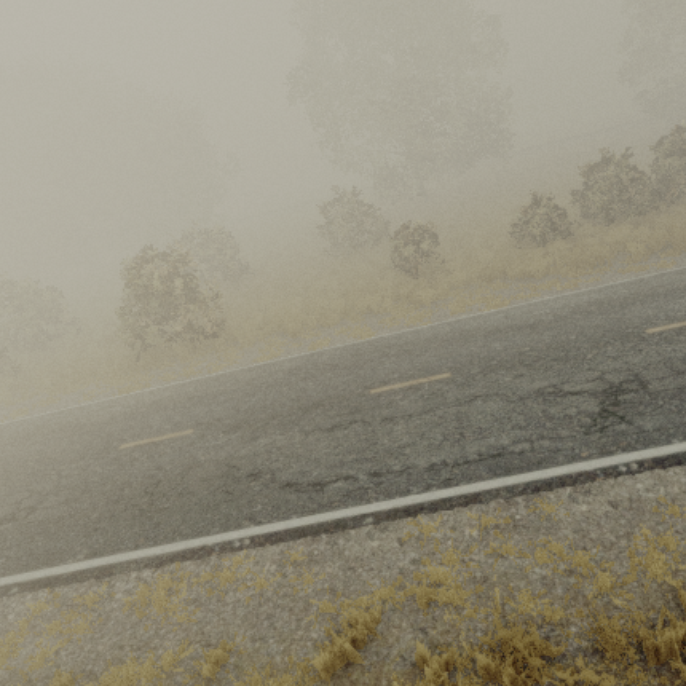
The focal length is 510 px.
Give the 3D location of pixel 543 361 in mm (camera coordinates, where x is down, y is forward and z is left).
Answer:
(393, 10273, -4111)

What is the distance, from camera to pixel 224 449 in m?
10.4

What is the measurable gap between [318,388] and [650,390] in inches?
266

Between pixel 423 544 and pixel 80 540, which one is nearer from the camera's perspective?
pixel 423 544

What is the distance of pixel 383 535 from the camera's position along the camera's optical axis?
7.27m

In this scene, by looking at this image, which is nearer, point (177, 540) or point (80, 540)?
point (177, 540)

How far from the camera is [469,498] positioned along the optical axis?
737 centimetres

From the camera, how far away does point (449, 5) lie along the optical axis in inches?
1317

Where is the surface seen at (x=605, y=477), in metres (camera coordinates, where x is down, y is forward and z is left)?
(1.94, 7.08, -3.76)

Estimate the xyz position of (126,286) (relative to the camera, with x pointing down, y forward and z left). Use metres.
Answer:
(-1.86, 17.53, 7.22)

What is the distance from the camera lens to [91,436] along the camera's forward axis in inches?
503

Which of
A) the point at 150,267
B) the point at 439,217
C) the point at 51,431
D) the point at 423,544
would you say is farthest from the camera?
the point at 439,217

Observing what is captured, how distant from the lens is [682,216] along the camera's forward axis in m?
17.7

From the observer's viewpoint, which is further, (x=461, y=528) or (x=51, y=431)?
(x=51, y=431)

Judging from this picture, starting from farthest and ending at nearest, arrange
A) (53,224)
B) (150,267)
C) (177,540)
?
(53,224)
(150,267)
(177,540)

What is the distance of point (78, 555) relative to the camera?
8.52 metres

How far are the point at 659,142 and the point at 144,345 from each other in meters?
20.8

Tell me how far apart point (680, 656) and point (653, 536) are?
5.15ft

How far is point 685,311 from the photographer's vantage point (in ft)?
35.0

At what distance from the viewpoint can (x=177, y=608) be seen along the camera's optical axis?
7.07 m
